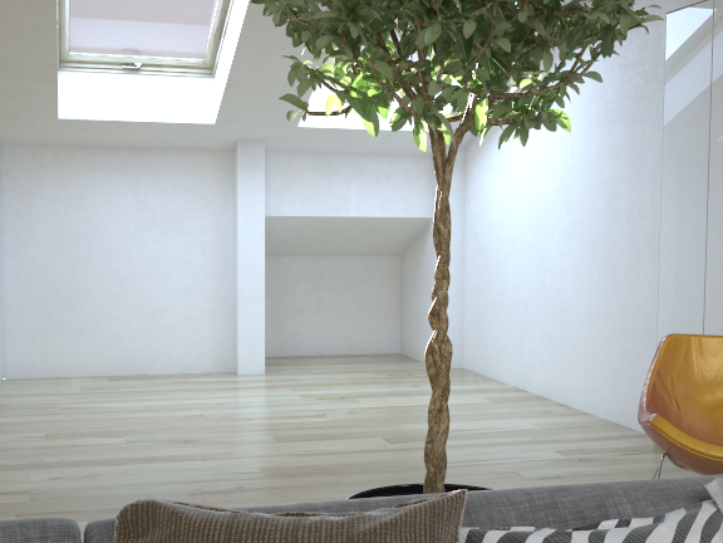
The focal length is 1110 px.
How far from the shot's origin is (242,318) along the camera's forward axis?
8236 mm

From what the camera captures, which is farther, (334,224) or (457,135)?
(334,224)

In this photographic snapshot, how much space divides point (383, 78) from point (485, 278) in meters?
6.22

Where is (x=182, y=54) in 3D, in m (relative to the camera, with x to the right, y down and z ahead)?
(-1.22, -1.47, 7.72)

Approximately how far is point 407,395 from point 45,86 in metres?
3.04

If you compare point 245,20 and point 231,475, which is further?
point 245,20

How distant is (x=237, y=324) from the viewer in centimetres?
824

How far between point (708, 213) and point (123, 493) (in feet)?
10.0

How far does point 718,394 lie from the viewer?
169 inches

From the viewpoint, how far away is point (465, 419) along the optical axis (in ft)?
21.2

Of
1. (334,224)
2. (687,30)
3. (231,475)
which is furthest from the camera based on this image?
(334,224)

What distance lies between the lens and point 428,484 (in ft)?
7.63

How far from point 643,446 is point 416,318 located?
3.69m

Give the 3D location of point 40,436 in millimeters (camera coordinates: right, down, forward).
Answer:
(-1687, 871, 5910)

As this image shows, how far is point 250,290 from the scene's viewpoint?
8239mm

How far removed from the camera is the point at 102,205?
8.10m

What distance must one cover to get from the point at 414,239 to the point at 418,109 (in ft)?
23.2

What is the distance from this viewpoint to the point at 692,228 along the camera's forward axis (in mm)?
5579

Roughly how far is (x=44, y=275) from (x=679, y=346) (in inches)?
201

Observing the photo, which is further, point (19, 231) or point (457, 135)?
point (19, 231)

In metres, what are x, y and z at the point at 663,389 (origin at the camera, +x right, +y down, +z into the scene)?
(1.17, 0.45, 4.25)

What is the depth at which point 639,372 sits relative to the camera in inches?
240

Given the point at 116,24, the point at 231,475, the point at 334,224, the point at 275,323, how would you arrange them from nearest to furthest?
the point at 231,475 < the point at 116,24 < the point at 334,224 < the point at 275,323
